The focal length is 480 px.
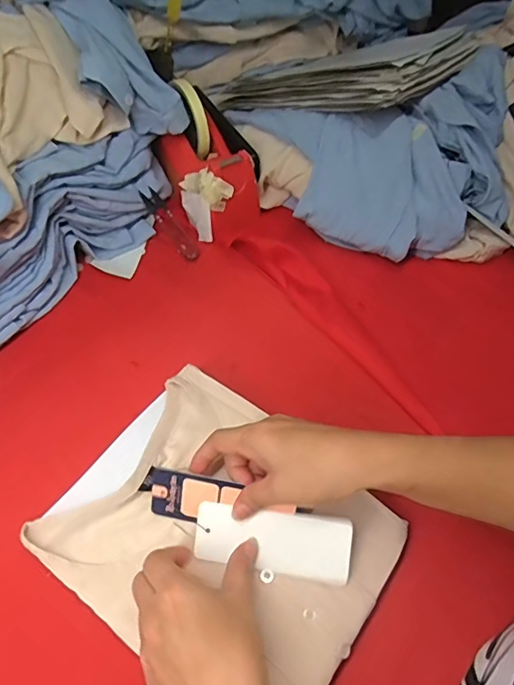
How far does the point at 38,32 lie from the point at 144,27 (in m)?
0.159

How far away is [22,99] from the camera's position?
496 mm

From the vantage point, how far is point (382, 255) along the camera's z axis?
1.888ft

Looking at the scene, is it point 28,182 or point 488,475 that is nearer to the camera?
point 488,475

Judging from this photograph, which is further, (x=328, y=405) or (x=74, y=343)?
(x=74, y=343)

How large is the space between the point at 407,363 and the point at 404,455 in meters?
0.207

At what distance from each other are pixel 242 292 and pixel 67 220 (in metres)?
0.211

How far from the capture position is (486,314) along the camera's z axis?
518 millimetres

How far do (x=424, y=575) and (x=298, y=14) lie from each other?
2.471ft

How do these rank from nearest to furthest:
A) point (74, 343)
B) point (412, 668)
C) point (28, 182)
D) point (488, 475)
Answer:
point (488, 475), point (412, 668), point (28, 182), point (74, 343)

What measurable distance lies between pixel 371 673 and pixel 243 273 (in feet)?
1.345

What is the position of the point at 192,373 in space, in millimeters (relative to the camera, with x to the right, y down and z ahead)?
(-62, 30, 460)

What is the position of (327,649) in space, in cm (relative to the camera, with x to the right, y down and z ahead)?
(5.1, 22.3, 34.4)

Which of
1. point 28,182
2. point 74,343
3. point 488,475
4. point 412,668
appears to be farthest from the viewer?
point 74,343

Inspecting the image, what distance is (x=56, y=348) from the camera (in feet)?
1.782

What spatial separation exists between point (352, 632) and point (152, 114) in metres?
0.544

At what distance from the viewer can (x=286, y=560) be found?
365 mm

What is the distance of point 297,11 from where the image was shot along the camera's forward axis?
2.365 ft

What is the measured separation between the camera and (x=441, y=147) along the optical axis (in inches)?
22.88

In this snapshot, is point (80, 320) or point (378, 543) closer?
point (378, 543)

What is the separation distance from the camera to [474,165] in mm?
575

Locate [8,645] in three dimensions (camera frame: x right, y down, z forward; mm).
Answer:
(-216, 264, 408)

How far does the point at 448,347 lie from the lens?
1.679ft
